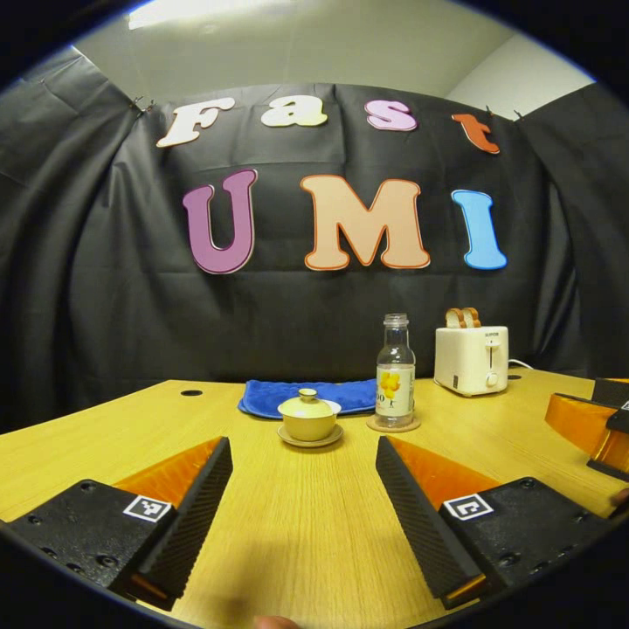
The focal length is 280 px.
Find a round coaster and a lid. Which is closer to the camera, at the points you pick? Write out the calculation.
Round coaster: at (371, 420), depth ≈ 43.1 cm
Lid: at (301, 407), depth ≈ 34.5 cm
Compare the depths: 34.5 < 43.1
Closer: lid
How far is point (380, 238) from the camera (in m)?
0.703
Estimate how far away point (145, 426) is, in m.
0.373
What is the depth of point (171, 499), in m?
0.077
